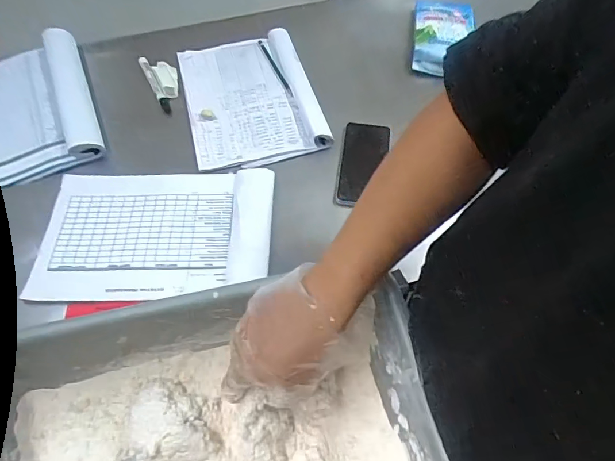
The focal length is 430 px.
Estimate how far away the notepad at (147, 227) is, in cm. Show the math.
Opposite edges: (42, 239), (270, 231)
Actual size: about 33.2 cm
Size in pixels = sqrt((270 - 42)^2 + (239 - 231)^2) = 228 px
Distance from the camera = focal length * actual size / size in pixels = 430 * 33.2 / 228 = 62.6 cm
